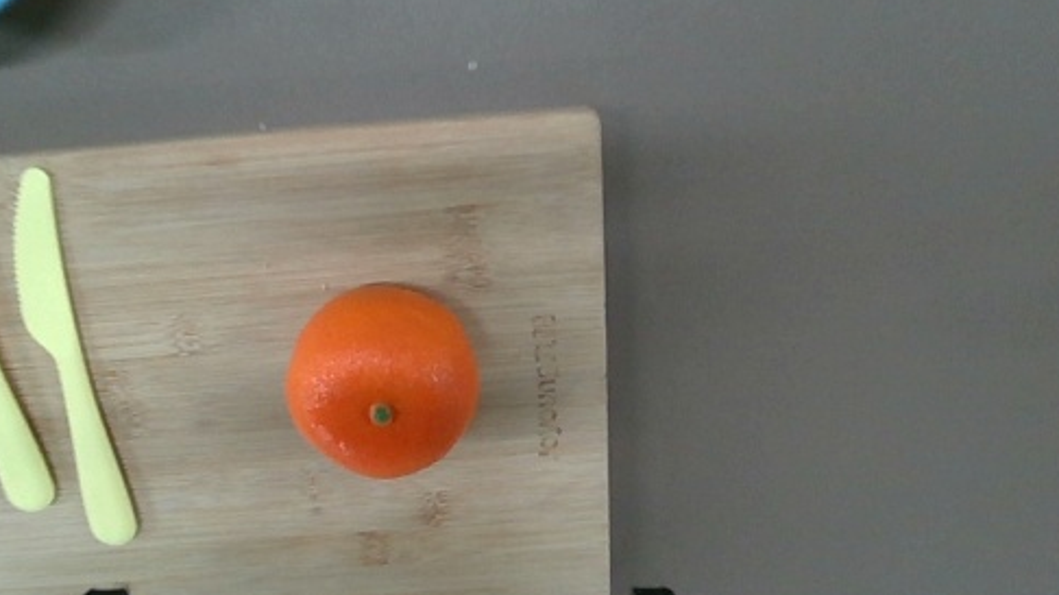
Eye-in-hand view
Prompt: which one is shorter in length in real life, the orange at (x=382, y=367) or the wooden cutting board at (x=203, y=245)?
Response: orange

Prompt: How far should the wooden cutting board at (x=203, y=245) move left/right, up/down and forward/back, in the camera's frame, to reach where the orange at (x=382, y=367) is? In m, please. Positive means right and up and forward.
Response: 0.077, -0.047, -0.039

